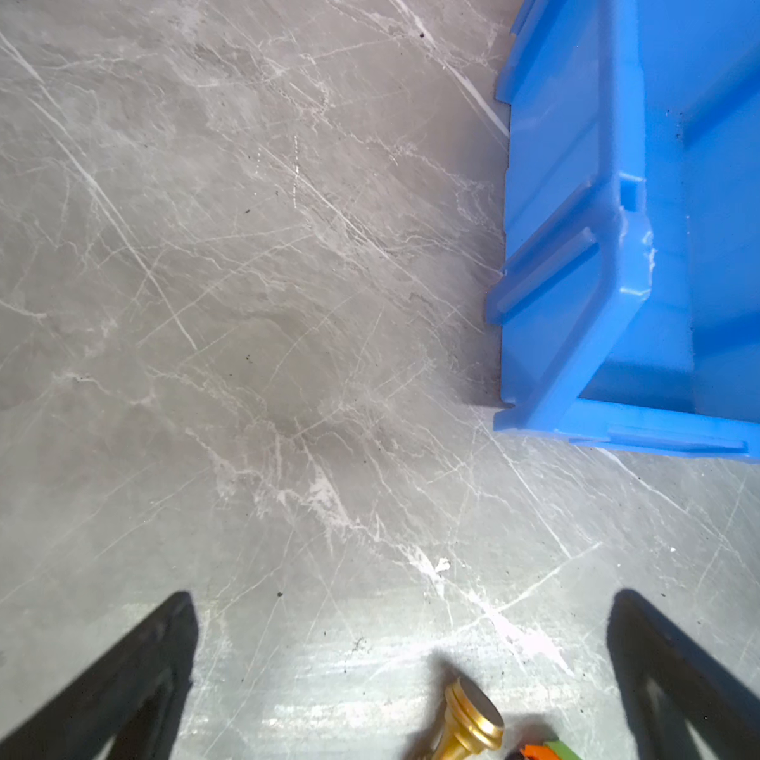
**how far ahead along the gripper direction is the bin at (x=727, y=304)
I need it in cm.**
approximately 17.6 centimetres

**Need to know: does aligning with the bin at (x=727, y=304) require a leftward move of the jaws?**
no

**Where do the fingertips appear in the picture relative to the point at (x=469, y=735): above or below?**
above

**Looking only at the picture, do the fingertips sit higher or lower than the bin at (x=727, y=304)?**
lower

